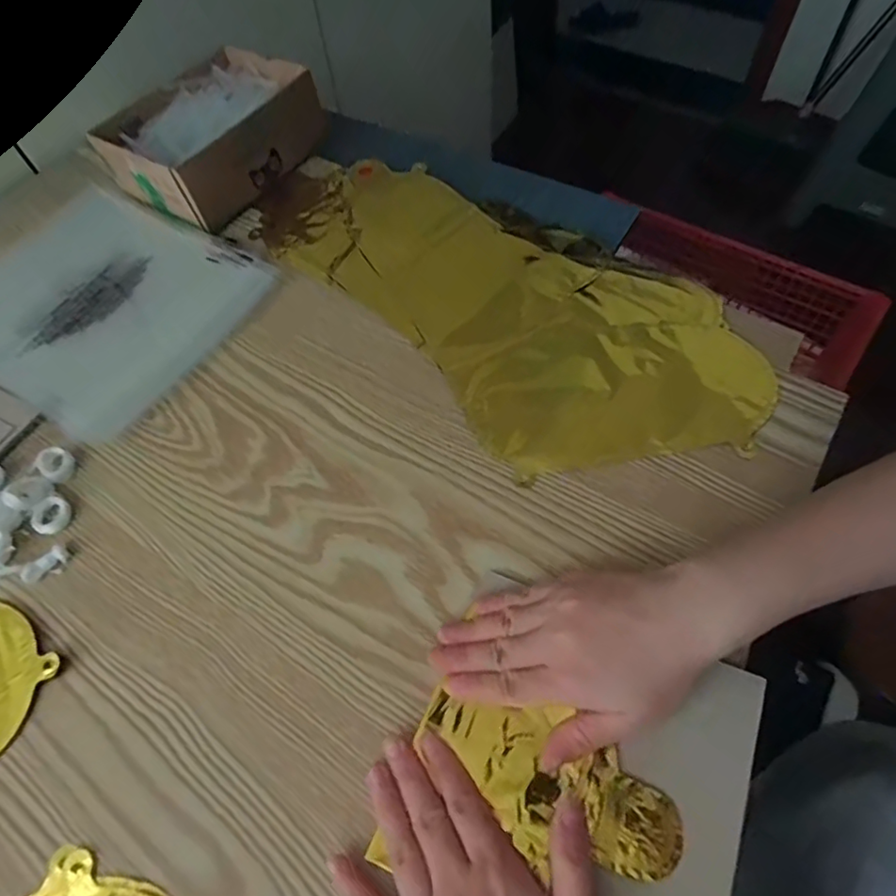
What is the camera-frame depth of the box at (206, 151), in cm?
55.5
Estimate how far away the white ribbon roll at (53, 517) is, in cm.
39.2
